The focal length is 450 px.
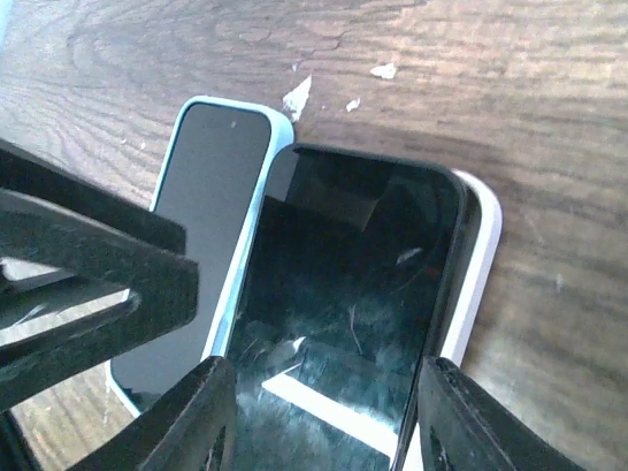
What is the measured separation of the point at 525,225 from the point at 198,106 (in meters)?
0.157

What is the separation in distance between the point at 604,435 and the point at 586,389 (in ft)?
0.035

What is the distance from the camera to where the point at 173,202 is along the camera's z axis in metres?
0.216

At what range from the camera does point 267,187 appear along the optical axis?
17.0 cm

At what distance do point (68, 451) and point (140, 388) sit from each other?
109mm

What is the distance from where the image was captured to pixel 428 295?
123 mm

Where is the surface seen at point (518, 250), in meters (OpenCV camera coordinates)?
(0.057, 0.004, 0.125)

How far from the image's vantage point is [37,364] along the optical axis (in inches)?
3.85

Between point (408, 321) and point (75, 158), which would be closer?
point (408, 321)

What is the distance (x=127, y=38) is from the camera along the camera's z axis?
0.993ft

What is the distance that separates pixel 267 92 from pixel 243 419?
137mm

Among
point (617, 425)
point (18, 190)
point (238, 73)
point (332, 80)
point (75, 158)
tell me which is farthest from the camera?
point (75, 158)

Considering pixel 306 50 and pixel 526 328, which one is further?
pixel 306 50

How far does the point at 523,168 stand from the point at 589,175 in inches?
0.66

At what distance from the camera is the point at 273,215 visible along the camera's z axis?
16.5 centimetres

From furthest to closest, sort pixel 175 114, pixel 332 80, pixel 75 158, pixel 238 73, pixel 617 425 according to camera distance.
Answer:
pixel 75 158, pixel 175 114, pixel 238 73, pixel 332 80, pixel 617 425

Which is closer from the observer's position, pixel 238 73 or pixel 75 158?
pixel 238 73

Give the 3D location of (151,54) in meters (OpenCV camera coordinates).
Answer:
(-0.102, -0.113, 0.278)

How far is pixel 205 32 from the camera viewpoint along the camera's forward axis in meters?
0.242

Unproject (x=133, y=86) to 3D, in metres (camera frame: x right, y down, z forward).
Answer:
(-0.115, -0.095, 0.285)

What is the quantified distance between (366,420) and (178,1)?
0.256m

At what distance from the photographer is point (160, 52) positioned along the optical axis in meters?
0.271

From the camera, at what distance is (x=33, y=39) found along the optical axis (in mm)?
435
